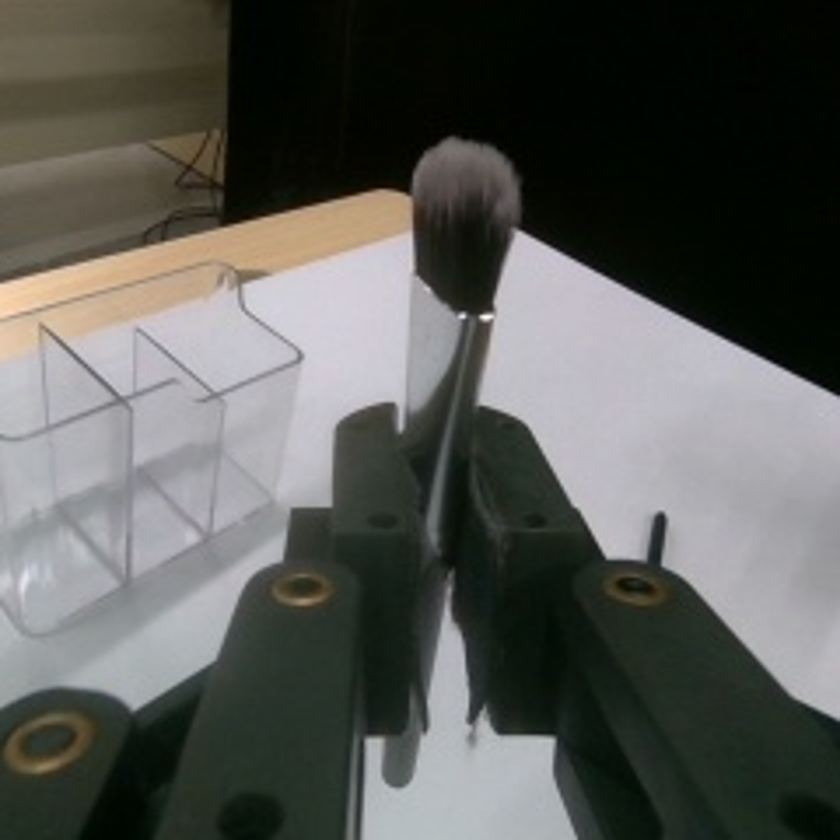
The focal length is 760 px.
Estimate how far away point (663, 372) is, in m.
0.53
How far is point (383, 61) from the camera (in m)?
1.41
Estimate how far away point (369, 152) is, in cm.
152.0
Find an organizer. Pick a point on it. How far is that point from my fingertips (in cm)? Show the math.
Where the fingertips would meet: pixel (419, 470), depth ≈ 11.4 cm
Organizer: pixel (113, 397), depth ≈ 25.3 cm
Ahead = object depth - fingertip depth = 25.3 - 11.4 = 13.9 cm
Right of the fingertips ≈ -9.0 cm
Down from the fingertips ≈ -1.5 cm
Straight-line distance = √(ahead² + right² + down²) = √(13.9² + (-9.0)² + (-1.5)²) = 16.6 cm
